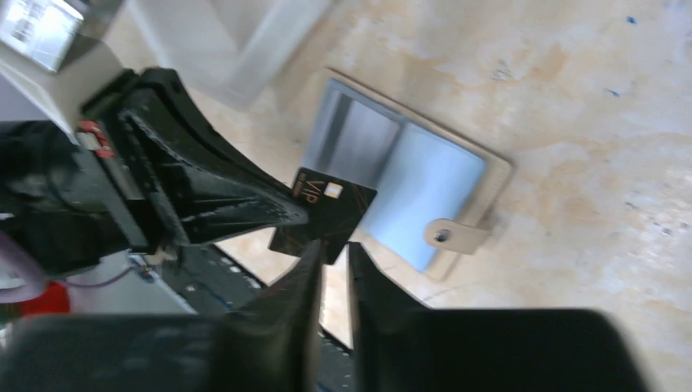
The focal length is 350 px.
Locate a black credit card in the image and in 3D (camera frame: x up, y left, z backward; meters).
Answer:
[326,214], at (-0.011, 0.013, -0.242)

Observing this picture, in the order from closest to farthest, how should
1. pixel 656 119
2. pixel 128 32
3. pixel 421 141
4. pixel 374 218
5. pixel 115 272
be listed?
1. pixel 656 119
2. pixel 421 141
3. pixel 374 218
4. pixel 128 32
5. pixel 115 272

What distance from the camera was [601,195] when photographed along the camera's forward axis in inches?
7.72

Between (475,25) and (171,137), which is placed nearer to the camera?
(171,137)

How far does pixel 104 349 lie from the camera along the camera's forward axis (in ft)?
0.103

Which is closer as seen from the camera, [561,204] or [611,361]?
[611,361]

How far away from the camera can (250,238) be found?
382 millimetres

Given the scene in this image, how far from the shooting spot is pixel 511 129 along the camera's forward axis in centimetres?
21.4

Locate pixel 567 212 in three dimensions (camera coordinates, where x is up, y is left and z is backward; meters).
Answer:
(-0.009, -0.131, -0.207)

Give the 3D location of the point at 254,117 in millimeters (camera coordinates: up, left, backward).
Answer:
(77, 88, -335)

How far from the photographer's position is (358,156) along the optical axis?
0.268 meters

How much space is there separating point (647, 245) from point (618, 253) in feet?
0.045

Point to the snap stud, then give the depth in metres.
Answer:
(444,235), 0.216 metres

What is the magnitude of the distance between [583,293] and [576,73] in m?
0.129

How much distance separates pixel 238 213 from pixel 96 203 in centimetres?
7.9

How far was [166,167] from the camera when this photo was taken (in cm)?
19.5

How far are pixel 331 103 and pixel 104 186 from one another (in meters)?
0.158

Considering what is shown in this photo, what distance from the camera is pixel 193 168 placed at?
0.203 m

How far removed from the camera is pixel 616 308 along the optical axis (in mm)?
205
